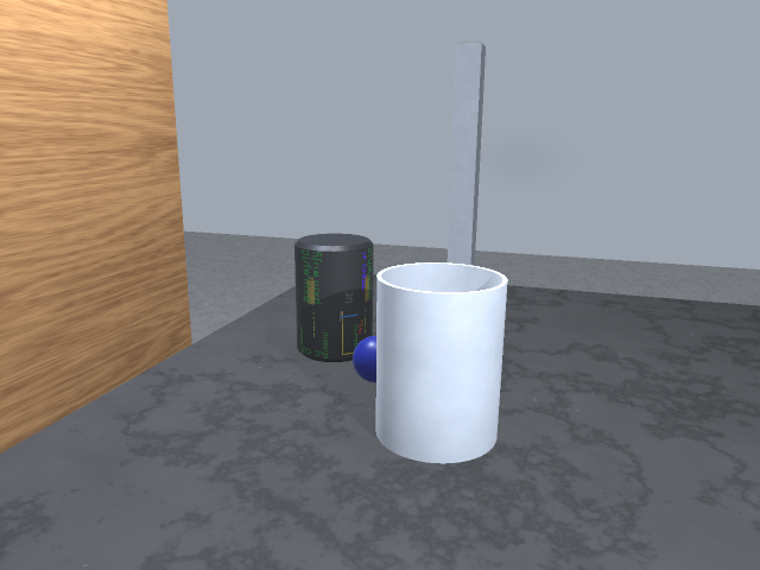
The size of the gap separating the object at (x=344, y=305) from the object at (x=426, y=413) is 0.074 metres.
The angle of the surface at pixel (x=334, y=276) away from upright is 0 deg.
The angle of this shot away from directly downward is 75 deg.
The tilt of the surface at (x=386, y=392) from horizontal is 90 deg.
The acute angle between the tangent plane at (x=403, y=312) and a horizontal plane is 90 deg.
